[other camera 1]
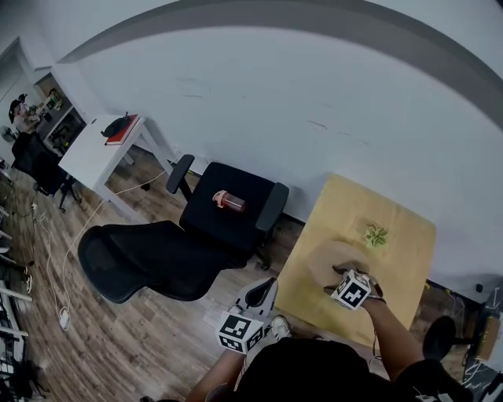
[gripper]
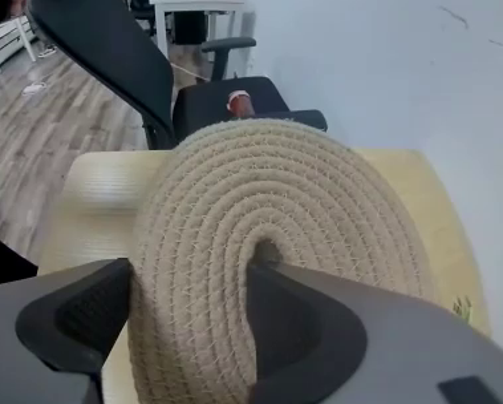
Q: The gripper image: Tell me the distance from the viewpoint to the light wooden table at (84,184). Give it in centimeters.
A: 19
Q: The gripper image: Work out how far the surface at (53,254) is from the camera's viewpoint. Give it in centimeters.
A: 15
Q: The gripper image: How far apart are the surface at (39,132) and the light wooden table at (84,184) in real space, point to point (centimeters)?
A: 159
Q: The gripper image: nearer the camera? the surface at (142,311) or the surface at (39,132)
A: surface at (142,311)
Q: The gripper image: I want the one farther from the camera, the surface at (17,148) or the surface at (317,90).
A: surface at (17,148)
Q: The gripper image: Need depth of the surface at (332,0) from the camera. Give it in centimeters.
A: 45
